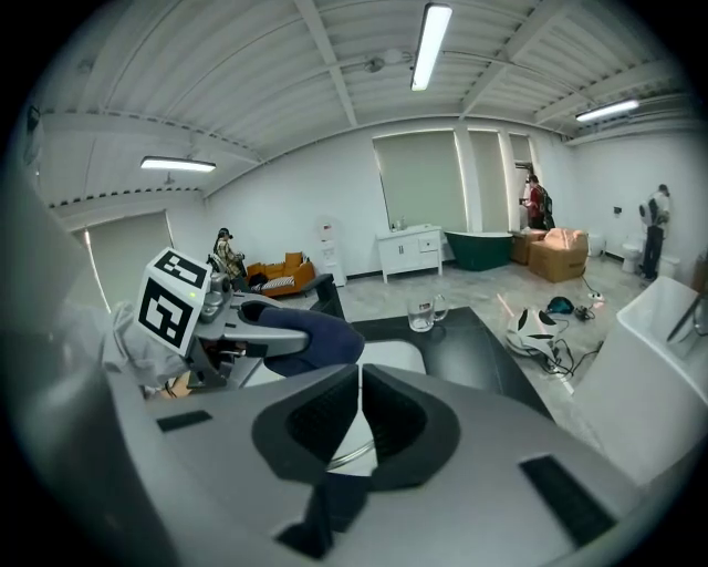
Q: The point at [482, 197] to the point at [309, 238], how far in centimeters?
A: approximately 343cm
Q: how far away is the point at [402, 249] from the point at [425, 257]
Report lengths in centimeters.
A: approximately 40cm
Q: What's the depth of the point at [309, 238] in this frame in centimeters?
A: approximately 309cm
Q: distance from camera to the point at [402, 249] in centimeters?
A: approximately 253cm
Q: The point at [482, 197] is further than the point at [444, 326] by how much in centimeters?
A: approximately 211cm
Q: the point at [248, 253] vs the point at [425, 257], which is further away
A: the point at [248, 253]
